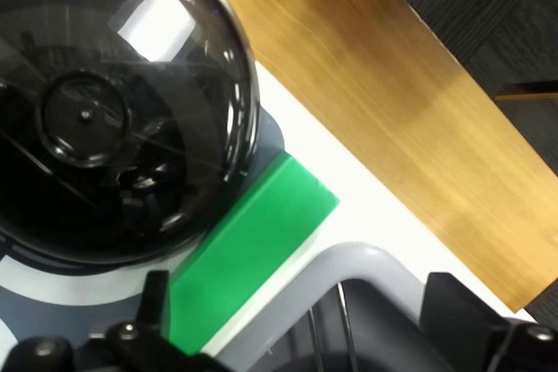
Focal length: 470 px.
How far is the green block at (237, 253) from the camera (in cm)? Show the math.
Physical size ~ 3.0 cm
Edge pixels: (212, 231), (267, 280)
Apparent size = sqrt((267 - 212)**2 + (280 - 231)**2) = 74 px
Distance = focal length * physical size / apparent size = 470 * 3.0 / 74 = 19.1 cm
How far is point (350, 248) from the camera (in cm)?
20.1
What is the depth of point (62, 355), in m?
0.105
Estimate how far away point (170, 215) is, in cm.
18.4
